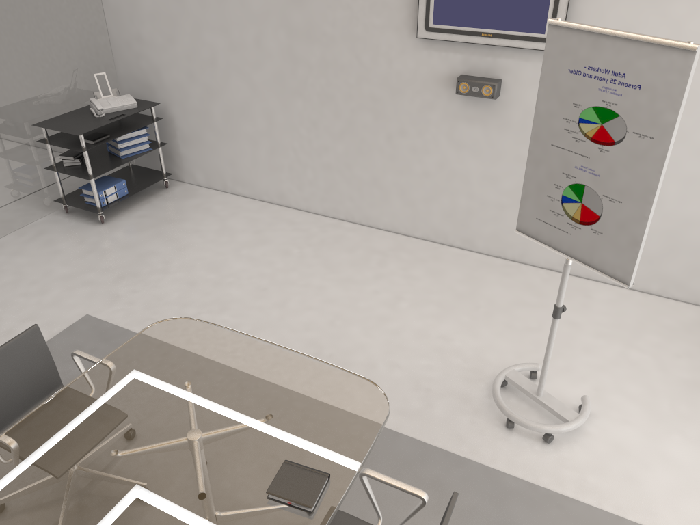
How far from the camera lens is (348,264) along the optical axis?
16.0ft

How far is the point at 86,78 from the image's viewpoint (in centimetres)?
566

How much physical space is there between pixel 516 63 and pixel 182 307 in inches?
115

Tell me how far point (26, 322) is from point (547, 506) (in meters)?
3.56

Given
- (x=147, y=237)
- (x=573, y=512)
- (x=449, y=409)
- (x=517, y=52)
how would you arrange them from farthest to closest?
(x=147, y=237)
(x=517, y=52)
(x=449, y=409)
(x=573, y=512)

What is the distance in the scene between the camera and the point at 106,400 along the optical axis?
2.59m

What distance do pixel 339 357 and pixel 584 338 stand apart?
5.42 feet

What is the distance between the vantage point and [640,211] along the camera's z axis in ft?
8.49

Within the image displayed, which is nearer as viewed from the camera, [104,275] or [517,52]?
[517,52]

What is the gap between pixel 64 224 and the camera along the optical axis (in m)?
5.49

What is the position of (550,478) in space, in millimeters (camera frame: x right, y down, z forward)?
(1030, 1107, 3111)

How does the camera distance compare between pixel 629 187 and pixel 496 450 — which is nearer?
pixel 629 187

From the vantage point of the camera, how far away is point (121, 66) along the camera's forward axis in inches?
233

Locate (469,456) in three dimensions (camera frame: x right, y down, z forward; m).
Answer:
(0.64, 1.04, 3.23)

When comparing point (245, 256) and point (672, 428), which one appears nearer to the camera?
point (672, 428)

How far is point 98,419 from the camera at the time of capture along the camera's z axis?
250 cm

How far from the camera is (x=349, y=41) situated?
4.68 metres

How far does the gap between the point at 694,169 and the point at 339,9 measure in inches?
108

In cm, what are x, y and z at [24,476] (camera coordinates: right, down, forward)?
(-121, 80, 226)

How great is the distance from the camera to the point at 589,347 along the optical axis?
399 cm

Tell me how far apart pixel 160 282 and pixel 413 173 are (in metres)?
2.18

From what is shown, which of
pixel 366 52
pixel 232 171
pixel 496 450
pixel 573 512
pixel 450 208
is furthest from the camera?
pixel 232 171

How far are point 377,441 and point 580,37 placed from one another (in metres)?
2.23
